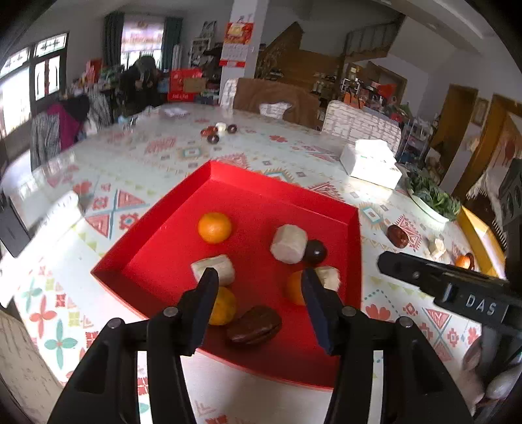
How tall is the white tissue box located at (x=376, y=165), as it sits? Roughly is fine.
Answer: 3in
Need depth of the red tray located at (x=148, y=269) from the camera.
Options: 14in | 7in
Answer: 7in
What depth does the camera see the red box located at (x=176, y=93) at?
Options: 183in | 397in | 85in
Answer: 85in
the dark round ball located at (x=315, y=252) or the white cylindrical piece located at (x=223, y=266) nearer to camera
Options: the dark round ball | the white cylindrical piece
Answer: the white cylindrical piece
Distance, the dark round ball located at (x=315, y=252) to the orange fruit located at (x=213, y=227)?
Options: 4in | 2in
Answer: 4in
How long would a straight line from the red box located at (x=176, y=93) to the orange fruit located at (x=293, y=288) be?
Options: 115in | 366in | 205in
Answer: 115in
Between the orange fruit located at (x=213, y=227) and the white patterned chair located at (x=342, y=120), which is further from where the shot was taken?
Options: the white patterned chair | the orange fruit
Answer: the white patterned chair
